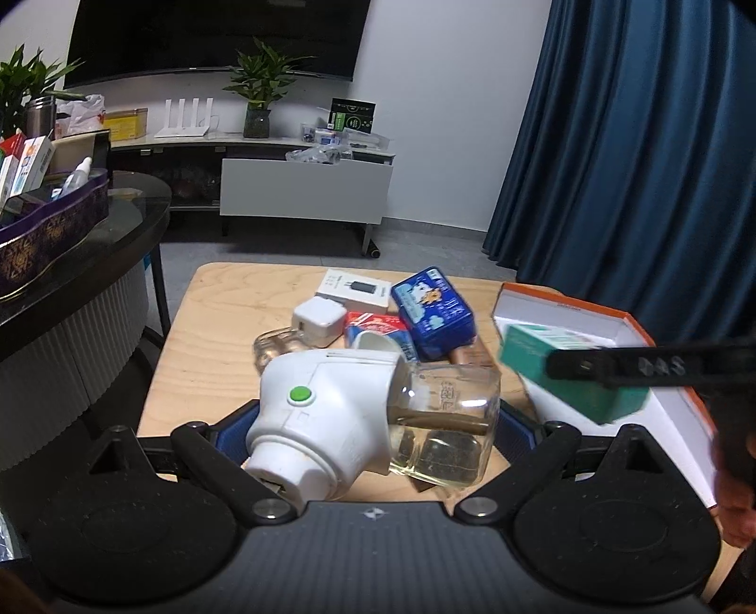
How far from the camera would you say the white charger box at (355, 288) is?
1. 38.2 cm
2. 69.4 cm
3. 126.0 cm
1.

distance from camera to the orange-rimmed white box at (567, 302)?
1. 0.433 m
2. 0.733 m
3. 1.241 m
1.

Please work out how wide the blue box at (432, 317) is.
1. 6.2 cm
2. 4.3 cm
1.

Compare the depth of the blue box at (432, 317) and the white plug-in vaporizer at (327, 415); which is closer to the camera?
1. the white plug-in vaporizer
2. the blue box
1.

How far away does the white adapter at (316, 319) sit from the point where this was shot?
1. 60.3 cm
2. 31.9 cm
2.

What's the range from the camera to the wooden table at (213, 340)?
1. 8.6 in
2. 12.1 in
2.

